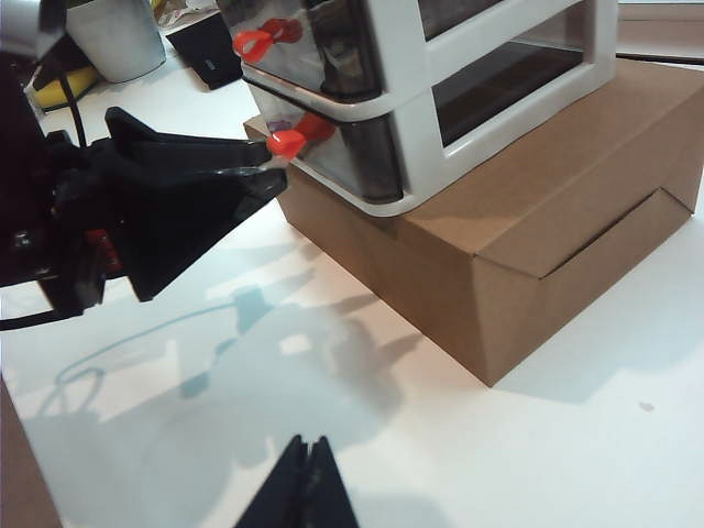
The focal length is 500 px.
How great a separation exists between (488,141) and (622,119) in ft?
0.218

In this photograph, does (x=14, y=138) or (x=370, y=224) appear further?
(x=370, y=224)

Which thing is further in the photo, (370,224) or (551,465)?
(370,224)

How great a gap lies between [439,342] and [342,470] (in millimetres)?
87

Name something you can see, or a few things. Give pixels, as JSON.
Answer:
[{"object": "drawer", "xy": [440, 89]}]

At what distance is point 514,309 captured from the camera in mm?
239

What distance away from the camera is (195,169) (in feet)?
0.841

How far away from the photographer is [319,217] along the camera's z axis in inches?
13.48

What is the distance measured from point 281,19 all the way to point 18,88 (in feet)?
0.368

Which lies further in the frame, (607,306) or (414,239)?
(607,306)

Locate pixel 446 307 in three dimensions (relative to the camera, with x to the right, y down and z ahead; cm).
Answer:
(4.4, 2.3, 25.2)

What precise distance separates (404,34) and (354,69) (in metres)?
0.024

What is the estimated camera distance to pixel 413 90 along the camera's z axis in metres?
0.205

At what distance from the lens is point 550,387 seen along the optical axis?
0.825 feet

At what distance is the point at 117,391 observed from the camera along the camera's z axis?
32.7 centimetres

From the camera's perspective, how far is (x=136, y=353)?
1.146ft

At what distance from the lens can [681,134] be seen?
257mm

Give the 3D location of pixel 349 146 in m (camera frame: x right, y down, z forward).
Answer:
(-0.004, -0.053, 0.230)
